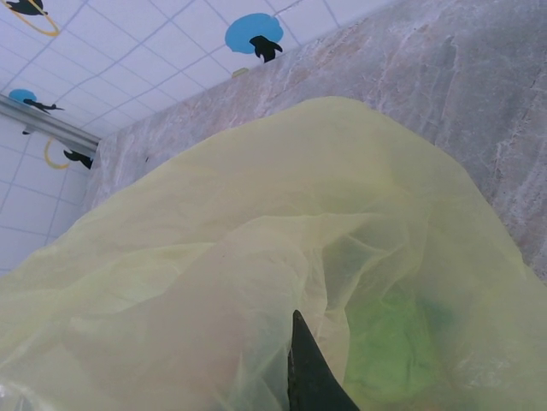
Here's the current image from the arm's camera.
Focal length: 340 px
30 cm: is the green fruit near (389, 347) farther than that from the camera? Yes or no?
Answer:
No.
From where this photo was taken, how far away is the spot at pixel (420, 369)?
Answer:
20.8 cm.
Could you work out the distance between the green fruit near (389, 347) and the spot at pixel (212, 22)?
Answer:
43.2 cm.
Distance from the spot at pixel (324, 59) to the spot at pixel (446, 155)?
Answer:
19.8 cm.
If I'm looking through this camera, how far away is the spot at pixel (309, 74)?
Answer:
39.6 cm.
